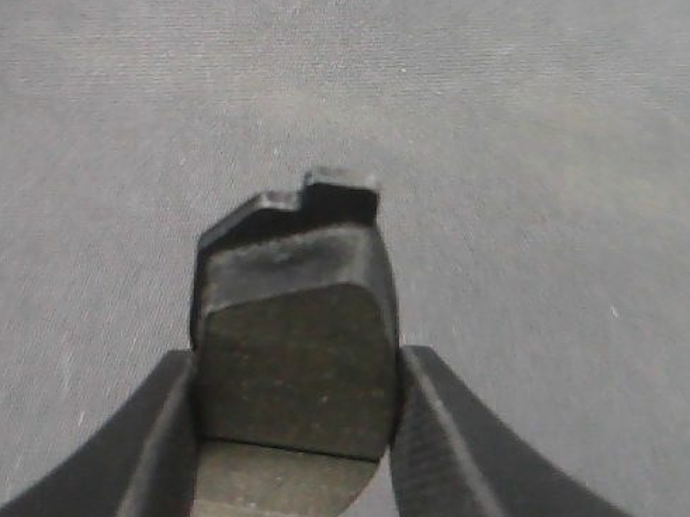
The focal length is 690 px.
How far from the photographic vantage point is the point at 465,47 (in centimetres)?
35.3

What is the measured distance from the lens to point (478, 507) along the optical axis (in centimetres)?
7.8

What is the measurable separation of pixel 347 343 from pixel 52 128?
0.26 m

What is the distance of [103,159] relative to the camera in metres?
0.31

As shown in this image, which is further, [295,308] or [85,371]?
[85,371]

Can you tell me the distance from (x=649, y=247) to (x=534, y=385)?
8.7 cm

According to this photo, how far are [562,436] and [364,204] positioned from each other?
21.7cm

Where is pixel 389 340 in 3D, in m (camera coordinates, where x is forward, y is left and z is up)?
(0.109, -0.007, -0.013)

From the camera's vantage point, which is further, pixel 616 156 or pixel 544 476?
pixel 616 156

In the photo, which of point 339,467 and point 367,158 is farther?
point 367,158

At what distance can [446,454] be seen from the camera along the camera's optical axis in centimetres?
9.2

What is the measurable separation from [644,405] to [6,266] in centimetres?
27.3

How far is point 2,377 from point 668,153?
1.033 ft

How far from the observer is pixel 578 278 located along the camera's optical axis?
315 mm

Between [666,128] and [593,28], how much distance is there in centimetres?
6.4

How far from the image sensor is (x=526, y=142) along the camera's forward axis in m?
0.34

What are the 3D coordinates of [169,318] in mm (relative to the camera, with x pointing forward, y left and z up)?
(288, 73, -25)

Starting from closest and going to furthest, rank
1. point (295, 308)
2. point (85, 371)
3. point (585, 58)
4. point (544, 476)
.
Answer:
1. point (544, 476)
2. point (295, 308)
3. point (85, 371)
4. point (585, 58)

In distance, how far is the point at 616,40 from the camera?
36.3cm

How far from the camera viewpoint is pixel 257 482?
122 mm

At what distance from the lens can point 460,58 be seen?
1.149 feet

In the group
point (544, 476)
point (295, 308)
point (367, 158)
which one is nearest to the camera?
point (544, 476)

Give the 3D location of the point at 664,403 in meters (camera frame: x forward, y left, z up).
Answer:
(0.301, -0.131, -0.060)
